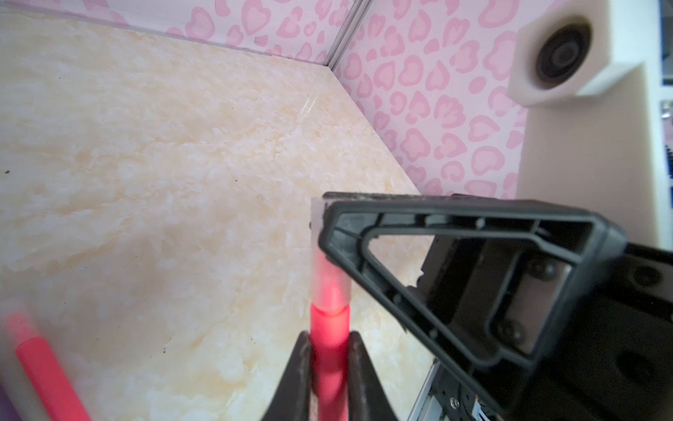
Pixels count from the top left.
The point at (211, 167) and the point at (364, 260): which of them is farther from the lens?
point at (211, 167)
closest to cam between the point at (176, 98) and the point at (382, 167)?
point at (176, 98)
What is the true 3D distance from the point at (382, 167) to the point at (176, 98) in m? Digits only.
0.459
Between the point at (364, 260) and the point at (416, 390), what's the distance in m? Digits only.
0.377
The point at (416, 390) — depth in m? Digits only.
0.347
